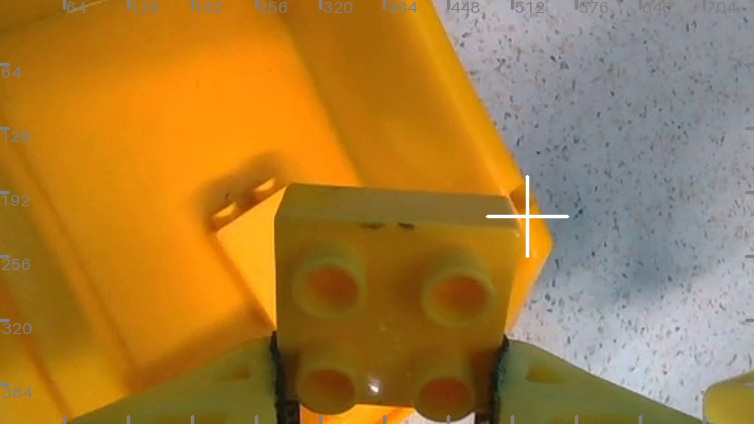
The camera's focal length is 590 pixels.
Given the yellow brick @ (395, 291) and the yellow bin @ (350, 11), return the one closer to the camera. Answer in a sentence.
The yellow brick is closer.

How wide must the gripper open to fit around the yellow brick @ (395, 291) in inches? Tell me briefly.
Just about 1.2 inches.

